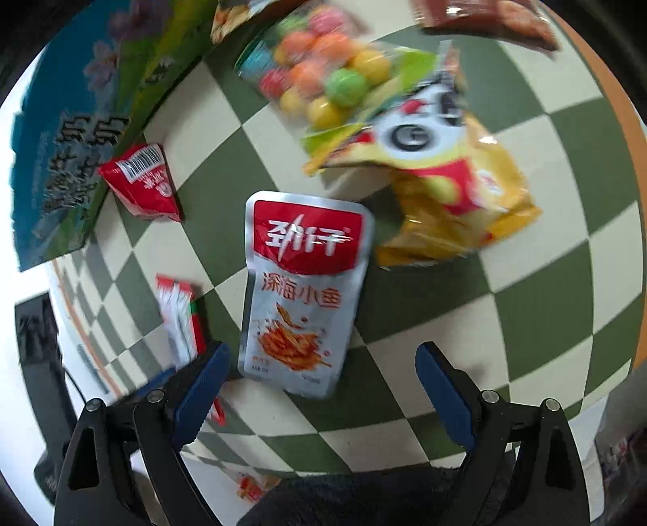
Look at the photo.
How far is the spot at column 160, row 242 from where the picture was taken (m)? 0.169 m
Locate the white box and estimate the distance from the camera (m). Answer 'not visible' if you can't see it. not visible
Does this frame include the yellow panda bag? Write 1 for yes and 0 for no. 1
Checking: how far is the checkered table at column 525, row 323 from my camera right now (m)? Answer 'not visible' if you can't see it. 0.108 m
